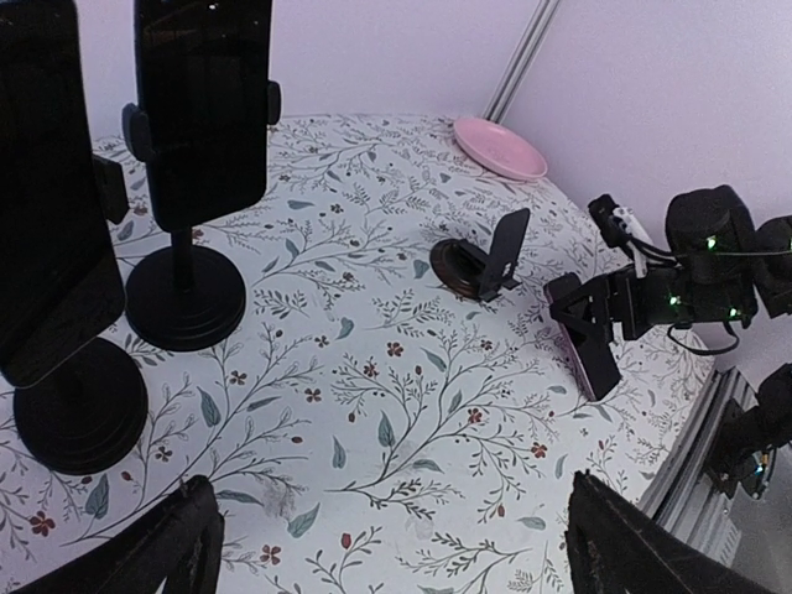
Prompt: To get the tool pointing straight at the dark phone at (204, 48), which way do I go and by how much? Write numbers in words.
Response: left by nine centimetres, up by twelve centimetres

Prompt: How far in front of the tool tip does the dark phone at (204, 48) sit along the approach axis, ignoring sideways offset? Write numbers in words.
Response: thirteen centimetres

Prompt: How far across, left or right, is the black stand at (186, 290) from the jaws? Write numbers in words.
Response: left by eighteen centimetres

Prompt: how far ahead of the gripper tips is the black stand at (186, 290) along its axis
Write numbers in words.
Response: twenty-four centimetres

